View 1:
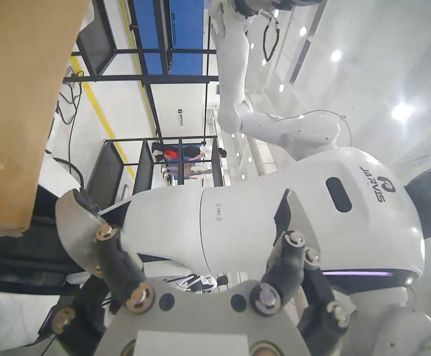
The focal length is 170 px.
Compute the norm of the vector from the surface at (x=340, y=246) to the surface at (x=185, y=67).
Measured in 3D, the distance from the surface at (x=340, y=246) to the surface at (x=185, y=67) is 310.5 centimeters.

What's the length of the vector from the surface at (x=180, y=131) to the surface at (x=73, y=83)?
As the crow flies, the surface at (x=180, y=131) to the surface at (x=73, y=83) is 259.7 centimeters.

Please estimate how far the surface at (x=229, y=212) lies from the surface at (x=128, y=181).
Taking depth into account, the surface at (x=229, y=212) and the surface at (x=128, y=181) are 204.8 centimeters apart.

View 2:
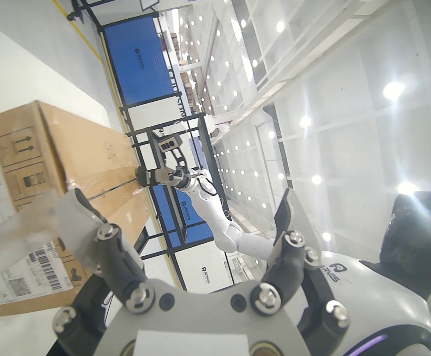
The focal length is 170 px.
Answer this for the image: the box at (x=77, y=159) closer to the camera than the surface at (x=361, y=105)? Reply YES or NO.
YES

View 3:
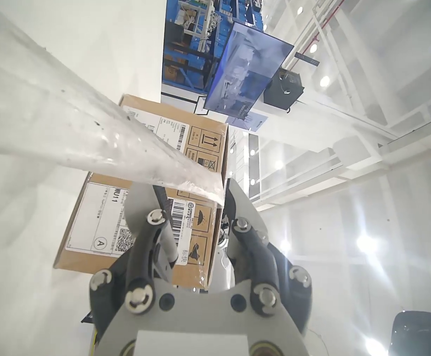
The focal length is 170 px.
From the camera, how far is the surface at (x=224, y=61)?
The distance between the lens and the surface at (x=224, y=61) is 226.1 centimeters.

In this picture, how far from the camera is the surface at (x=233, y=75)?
The scene depth at the surface at (x=233, y=75) is 243.3 centimeters.

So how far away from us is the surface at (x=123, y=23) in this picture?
The camera is separated from the surface at (x=123, y=23) by 17.7 centimeters.

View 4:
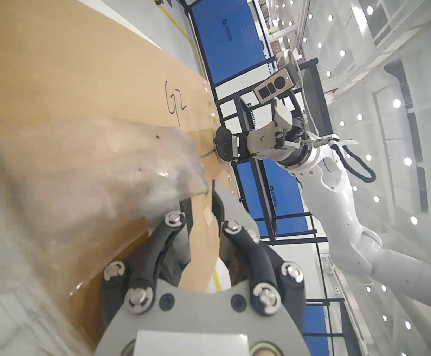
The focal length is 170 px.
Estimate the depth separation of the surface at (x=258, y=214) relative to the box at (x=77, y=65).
Depth-wise, the surface at (x=258, y=214) exceeds the box at (x=77, y=65) by 287.2 centimeters.

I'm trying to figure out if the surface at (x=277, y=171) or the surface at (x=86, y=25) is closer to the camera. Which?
In this photo, of the surface at (x=277, y=171) and the surface at (x=86, y=25), the one closer to the camera is the surface at (x=86, y=25).

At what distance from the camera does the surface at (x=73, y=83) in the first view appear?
The surface at (x=73, y=83) in the first view sits 109.7 centimeters from the camera.

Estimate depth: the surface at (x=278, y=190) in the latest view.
Judging by eye, the surface at (x=278, y=190) in the latest view is 295.3 centimeters from the camera.

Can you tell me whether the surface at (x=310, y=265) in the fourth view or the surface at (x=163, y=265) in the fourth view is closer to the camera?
Of the surface at (x=310, y=265) in the fourth view and the surface at (x=163, y=265) in the fourth view, the camera is closer to the surface at (x=163, y=265) in the fourth view.

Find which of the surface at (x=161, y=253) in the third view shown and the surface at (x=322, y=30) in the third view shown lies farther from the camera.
Of the two, the surface at (x=161, y=253) in the third view shown and the surface at (x=322, y=30) in the third view shown, the farther is the surface at (x=322, y=30) in the third view shown.

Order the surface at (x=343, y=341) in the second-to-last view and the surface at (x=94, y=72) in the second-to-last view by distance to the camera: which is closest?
Of the two, the surface at (x=343, y=341) in the second-to-last view and the surface at (x=94, y=72) in the second-to-last view, the one nearest the camera is the surface at (x=94, y=72) in the second-to-last view.

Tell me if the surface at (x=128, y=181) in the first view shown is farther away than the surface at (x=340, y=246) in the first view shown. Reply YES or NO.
YES

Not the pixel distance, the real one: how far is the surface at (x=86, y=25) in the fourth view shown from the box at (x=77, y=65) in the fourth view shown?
The box at (x=77, y=65) in the fourth view shown lies at a distance from the surface at (x=86, y=25) in the fourth view shown of about 3.1 centimeters.

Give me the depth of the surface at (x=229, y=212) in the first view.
The camera sees the surface at (x=229, y=212) in the first view at a depth of 34.8 centimeters.

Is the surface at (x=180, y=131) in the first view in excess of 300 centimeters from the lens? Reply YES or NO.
YES

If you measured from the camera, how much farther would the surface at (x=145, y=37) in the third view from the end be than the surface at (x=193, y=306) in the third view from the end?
With the surface at (x=193, y=306) in the third view from the end set to zero depth, the surface at (x=145, y=37) in the third view from the end sits at 283.2 centimeters.

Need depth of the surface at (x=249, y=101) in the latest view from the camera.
Along the camera's viewing axis, the surface at (x=249, y=101) in the latest view is 285.6 centimeters out.

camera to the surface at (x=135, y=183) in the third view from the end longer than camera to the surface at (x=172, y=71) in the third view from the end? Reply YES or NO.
NO

